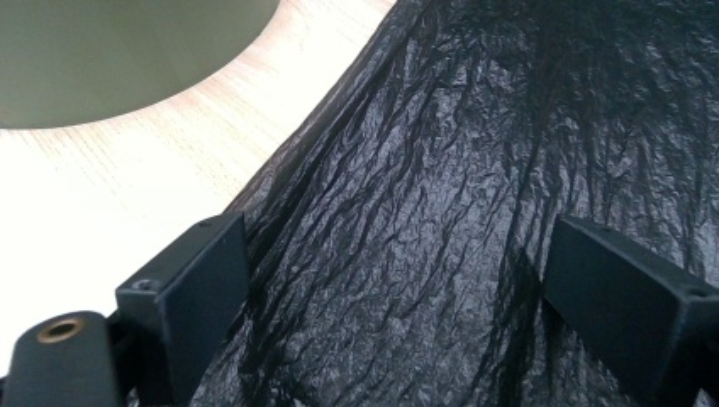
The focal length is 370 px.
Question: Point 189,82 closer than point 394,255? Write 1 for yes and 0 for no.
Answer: 0

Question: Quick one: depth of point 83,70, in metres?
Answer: 0.113

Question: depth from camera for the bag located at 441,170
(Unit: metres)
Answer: 0.122

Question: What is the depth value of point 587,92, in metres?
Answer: 0.137

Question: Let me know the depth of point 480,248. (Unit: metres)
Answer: 0.110

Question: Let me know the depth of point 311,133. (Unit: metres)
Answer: 0.128

